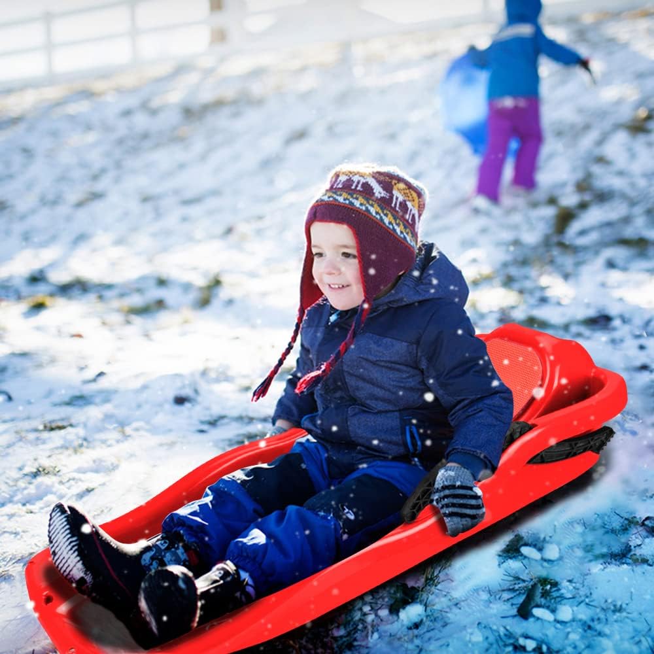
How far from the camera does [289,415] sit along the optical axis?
7.66ft

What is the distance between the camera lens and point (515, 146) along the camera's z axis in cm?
573

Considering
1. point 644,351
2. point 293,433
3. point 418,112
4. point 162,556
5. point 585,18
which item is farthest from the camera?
point 585,18

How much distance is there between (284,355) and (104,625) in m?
0.96

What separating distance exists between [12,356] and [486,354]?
2.74 meters

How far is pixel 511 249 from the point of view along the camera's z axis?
475cm

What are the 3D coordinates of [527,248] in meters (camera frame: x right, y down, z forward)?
(1.41, -0.55, 4.71)

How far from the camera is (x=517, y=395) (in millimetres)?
2359

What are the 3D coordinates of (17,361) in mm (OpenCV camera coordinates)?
(-1623, 184, 3512)

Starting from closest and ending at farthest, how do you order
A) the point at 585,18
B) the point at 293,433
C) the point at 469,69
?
the point at 293,433
the point at 469,69
the point at 585,18

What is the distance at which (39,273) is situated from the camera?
5340mm

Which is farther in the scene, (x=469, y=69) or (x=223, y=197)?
(x=223, y=197)

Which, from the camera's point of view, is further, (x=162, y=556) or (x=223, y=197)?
(x=223, y=197)

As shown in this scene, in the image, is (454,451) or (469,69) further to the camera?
(469,69)

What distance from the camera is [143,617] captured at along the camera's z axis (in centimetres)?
158

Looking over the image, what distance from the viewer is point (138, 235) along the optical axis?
20.7 feet

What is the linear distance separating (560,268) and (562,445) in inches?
98.1

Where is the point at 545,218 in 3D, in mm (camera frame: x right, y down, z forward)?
(1665, -824, 5090)

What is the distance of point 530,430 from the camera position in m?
1.97

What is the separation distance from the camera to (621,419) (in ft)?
8.34

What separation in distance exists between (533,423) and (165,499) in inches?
43.6

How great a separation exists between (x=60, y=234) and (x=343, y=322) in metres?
5.24

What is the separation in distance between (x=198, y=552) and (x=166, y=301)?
3.20m
